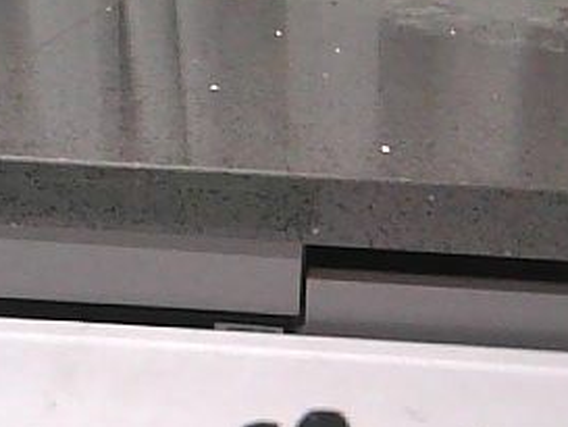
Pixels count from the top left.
* **the point at x=146, y=209 camera depth:** 535 mm
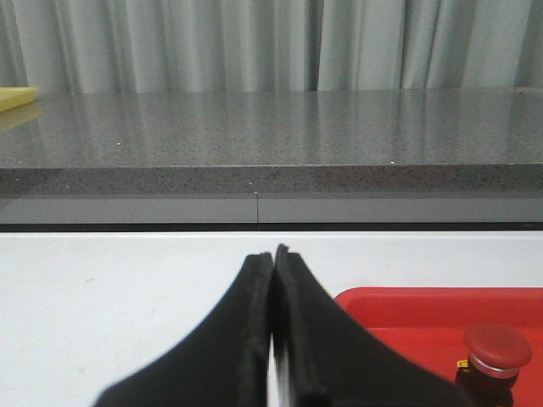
* **the red tray near x=424, y=309 camera depth:** 385 mm
